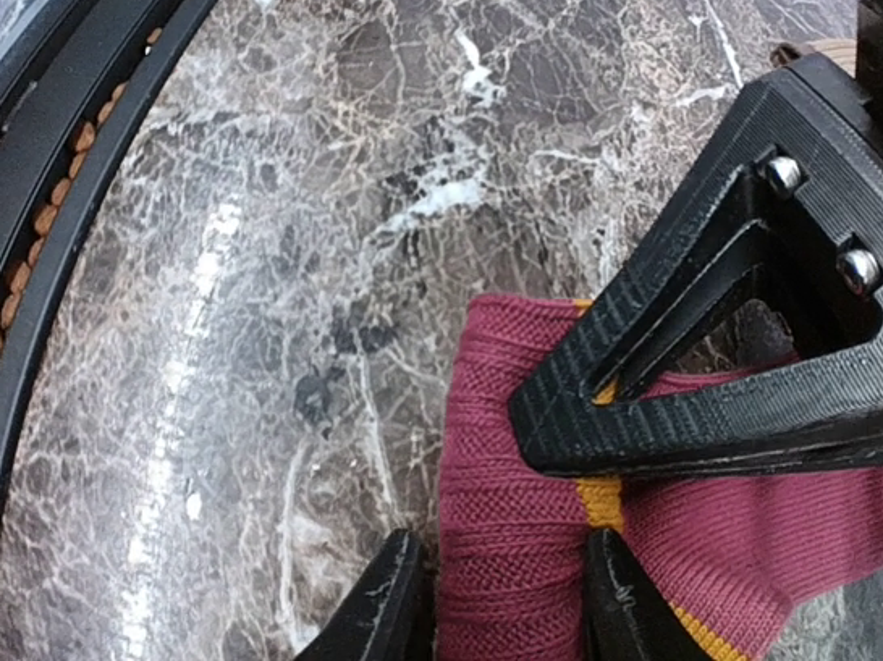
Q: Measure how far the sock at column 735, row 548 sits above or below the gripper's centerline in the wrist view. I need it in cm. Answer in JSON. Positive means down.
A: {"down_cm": 1.4}
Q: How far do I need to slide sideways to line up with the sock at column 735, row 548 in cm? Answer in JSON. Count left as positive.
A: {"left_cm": -5.2}
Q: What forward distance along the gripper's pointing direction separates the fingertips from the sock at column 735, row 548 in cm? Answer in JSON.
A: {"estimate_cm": 0.8}
